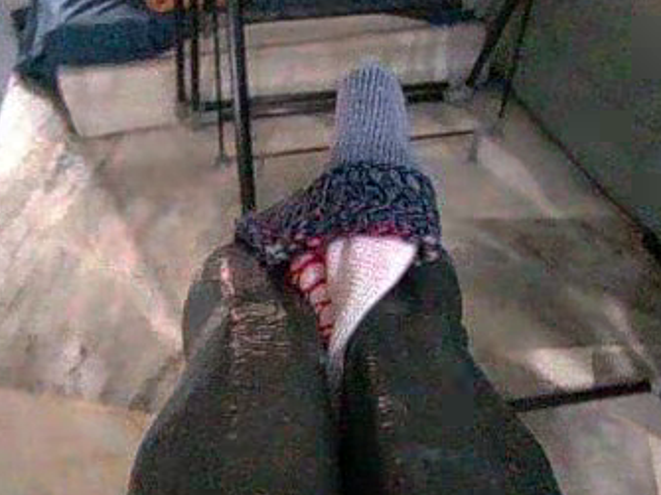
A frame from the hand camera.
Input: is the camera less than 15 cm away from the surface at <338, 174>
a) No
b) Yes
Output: b
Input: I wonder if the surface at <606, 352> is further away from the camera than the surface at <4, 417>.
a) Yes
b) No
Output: a
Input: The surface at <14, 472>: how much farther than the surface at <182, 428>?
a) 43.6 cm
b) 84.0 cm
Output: b
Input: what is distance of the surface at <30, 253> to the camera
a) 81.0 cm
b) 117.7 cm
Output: b
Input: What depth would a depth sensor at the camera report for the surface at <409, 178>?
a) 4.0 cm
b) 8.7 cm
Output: b
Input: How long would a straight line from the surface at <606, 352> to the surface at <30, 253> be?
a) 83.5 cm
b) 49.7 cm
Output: a
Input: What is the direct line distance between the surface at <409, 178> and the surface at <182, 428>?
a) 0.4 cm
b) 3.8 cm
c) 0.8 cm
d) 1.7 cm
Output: b
